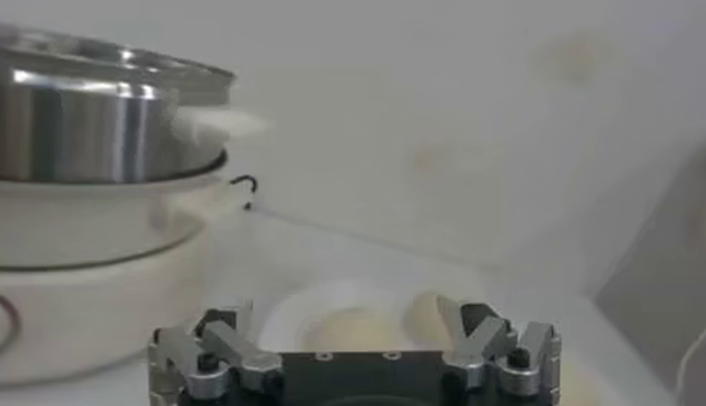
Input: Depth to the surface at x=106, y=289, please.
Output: Around 31.1 cm
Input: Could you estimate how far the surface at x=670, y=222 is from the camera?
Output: Around 68.7 cm
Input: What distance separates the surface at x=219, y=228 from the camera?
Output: Around 64.4 cm
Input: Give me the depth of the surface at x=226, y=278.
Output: Around 51.5 cm
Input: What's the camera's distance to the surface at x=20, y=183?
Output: Around 25.5 cm
